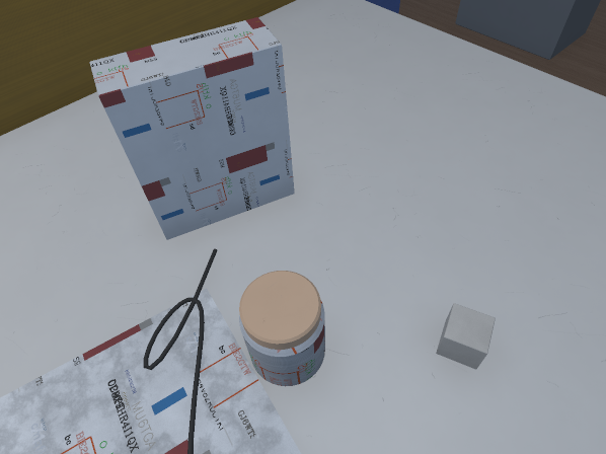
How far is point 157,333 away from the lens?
0.435m

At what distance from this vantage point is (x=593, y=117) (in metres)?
0.623

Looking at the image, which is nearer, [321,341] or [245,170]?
[321,341]

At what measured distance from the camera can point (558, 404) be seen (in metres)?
0.384

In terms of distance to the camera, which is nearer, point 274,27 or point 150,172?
point 150,172

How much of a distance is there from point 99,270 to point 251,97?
0.863ft

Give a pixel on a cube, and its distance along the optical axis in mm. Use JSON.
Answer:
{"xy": [466, 335], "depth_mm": 387}

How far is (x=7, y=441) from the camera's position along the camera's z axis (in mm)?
380

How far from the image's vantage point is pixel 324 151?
0.604 meters

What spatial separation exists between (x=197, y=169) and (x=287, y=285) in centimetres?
17.8

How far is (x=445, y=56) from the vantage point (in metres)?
0.741

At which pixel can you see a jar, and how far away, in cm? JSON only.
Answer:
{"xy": [283, 327], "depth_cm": 33.7}

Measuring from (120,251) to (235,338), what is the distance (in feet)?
0.614

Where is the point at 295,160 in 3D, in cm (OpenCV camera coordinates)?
(-1.1, -9.1, 59.5)

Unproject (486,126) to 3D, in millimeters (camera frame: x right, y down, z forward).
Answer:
(261, -143, 622)

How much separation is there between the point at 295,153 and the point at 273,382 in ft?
1.053

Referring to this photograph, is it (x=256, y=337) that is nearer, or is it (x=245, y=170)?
(x=256, y=337)

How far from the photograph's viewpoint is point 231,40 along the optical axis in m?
0.407

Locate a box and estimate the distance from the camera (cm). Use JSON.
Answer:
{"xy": [203, 123], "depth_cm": 42.2}

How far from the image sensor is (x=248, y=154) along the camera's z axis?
476 mm
